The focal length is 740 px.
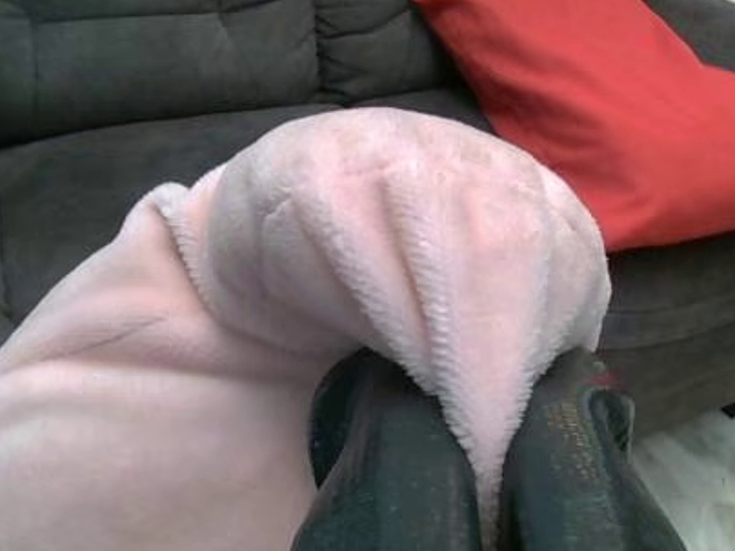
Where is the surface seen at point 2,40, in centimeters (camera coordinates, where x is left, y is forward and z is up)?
(40.5, 86.2, 26.0)

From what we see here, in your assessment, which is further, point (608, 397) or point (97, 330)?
point (97, 330)

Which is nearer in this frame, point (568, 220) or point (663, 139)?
point (568, 220)

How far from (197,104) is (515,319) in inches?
37.16

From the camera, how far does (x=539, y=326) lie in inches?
2.88

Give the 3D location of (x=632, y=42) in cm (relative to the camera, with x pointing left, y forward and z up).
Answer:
(-35.2, 97.7, 30.8)

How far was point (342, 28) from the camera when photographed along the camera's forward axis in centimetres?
104.2

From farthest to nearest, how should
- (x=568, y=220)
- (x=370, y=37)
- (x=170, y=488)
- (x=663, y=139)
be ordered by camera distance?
(x=370, y=37) → (x=663, y=139) → (x=170, y=488) → (x=568, y=220)

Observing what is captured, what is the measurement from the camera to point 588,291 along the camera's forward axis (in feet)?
0.278

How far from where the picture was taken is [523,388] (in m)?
0.069

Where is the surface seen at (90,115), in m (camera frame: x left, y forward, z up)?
(0.330, 0.913, 0.190)

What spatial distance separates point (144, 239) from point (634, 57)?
93.5cm

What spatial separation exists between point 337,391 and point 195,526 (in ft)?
0.154

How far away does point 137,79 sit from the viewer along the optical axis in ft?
3.021

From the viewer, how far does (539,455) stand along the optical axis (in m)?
0.062

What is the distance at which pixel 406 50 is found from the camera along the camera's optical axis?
107.3cm

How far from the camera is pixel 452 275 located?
7.2cm

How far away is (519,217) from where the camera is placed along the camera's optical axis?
0.080 m

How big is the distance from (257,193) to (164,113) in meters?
0.909

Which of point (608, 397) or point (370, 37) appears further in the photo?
point (370, 37)

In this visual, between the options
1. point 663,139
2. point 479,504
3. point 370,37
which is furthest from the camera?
point 370,37

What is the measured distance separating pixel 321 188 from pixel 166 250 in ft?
0.170
